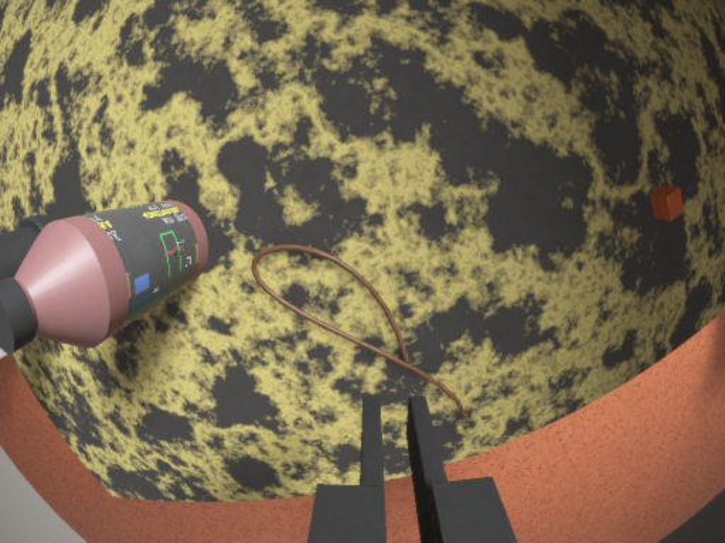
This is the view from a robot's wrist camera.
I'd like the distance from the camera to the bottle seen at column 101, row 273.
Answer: 0.112 m
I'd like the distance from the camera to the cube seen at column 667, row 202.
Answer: 0.174 m
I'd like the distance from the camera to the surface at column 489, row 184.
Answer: 0.200 m
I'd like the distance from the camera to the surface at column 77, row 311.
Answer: 0.103 m
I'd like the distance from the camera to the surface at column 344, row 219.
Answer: 0.209 m
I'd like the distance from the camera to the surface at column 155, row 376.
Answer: 0.250 m
